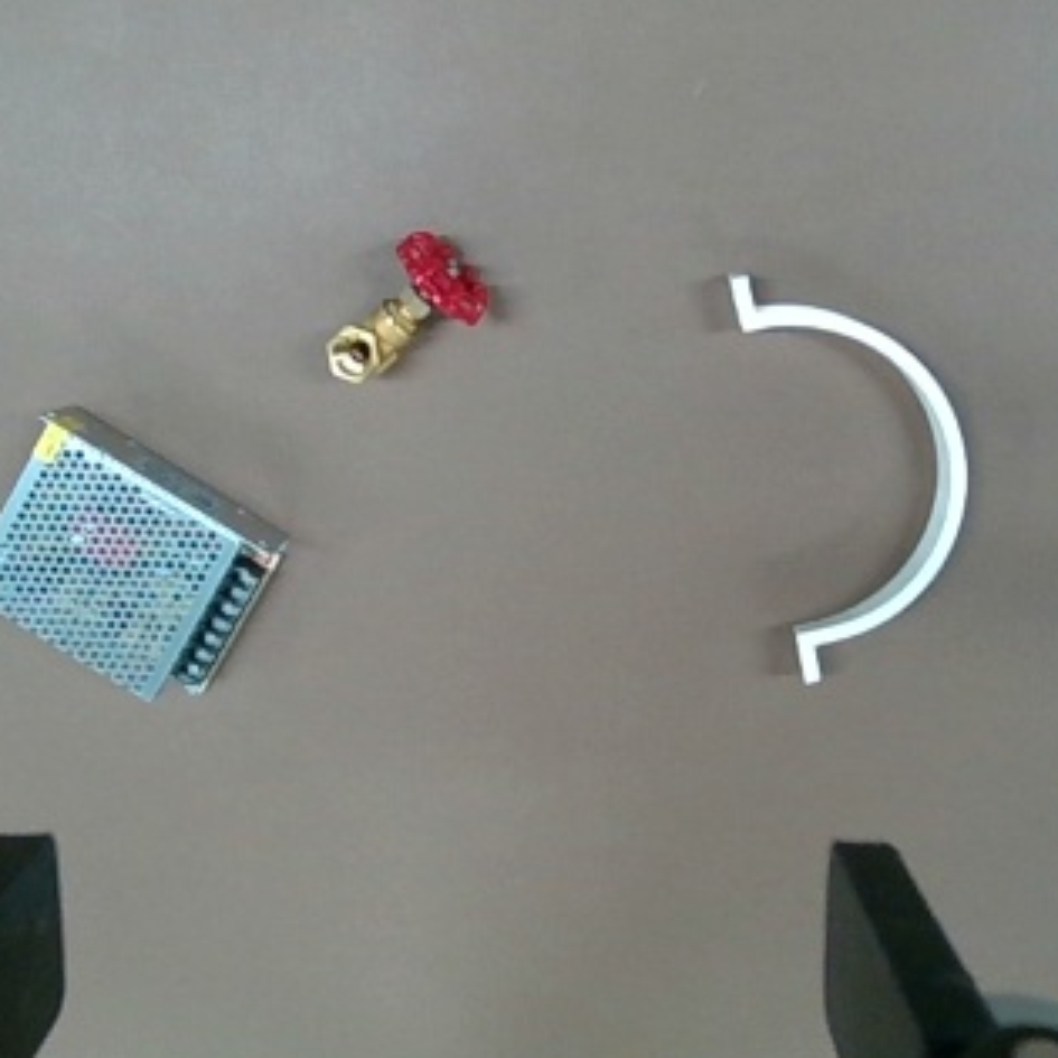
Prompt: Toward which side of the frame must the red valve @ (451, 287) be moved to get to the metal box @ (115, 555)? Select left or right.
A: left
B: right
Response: A

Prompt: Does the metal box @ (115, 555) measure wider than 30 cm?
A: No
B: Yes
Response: A

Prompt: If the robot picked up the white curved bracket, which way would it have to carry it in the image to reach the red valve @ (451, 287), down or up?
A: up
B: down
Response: A

